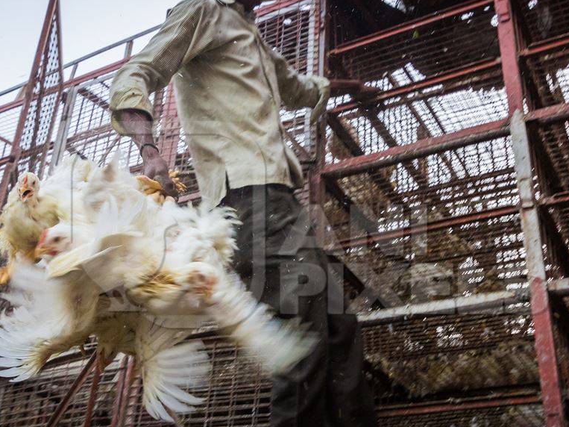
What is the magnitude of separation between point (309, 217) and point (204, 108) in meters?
0.81

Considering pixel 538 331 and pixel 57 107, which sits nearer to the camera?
pixel 538 331

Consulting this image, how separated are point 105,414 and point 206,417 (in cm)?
130

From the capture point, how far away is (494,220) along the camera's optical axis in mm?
4140

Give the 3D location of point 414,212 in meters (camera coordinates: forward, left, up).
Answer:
(4.36, -0.79, 0.01)

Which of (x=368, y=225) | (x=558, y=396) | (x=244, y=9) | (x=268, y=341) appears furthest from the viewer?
(x=368, y=225)

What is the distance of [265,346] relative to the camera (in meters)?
2.30

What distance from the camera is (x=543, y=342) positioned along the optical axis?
10.1 ft

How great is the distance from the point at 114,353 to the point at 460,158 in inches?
104

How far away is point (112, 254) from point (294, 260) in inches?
37.2

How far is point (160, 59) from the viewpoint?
3188 mm

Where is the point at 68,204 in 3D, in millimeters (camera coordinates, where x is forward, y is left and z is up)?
(2368, 706, 30)

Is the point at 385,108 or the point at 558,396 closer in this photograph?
the point at 558,396

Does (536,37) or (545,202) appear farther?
(536,37)

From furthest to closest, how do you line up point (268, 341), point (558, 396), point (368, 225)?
point (368, 225), point (558, 396), point (268, 341)

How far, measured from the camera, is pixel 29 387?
4.32 meters

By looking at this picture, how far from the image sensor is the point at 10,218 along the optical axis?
2448 millimetres

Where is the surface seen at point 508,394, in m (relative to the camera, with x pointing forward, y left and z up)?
(3.19, -1.00, -0.81)

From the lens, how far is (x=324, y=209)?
156 inches

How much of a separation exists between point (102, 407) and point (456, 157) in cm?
256

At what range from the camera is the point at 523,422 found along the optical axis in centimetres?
389

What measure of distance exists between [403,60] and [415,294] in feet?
4.82

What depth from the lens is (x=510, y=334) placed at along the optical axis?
390 cm
